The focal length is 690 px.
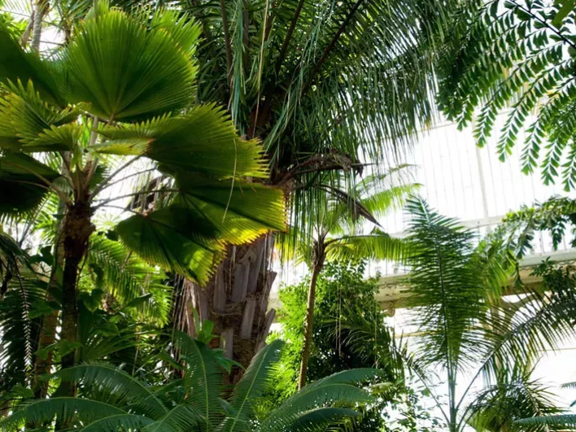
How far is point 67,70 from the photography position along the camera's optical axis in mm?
3512

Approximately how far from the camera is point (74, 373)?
12.3ft

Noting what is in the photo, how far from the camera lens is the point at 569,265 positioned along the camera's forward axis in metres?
7.93

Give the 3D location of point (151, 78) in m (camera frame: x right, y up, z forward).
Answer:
(-0.69, 0.70, 3.53)

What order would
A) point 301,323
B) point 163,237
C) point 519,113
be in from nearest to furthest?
point 163,237 < point 519,113 < point 301,323

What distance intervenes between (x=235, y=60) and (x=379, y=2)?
119cm

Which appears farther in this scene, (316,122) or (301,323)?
(301,323)

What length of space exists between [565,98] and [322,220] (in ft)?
8.08

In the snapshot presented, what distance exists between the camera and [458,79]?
5.89 meters

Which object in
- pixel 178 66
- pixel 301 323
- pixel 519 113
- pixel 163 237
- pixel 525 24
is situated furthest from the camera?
pixel 301 323

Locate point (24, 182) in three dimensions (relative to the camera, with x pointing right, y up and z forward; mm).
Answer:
(-1448, 184, 3851)

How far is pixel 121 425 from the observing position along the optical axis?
3.70 metres

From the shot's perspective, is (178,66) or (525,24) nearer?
(178,66)

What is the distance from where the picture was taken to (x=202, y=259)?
446 centimetres

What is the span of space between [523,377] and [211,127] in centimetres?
424

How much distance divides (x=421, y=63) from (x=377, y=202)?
4840 millimetres

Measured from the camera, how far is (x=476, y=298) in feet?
20.0

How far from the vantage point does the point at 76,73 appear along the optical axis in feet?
11.4

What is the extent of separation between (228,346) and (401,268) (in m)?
7.06

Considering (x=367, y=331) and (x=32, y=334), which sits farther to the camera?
(x=367, y=331)

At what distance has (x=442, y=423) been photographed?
779cm

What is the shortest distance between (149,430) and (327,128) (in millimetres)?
2493

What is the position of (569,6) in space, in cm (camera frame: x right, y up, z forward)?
(97, 72, 236)
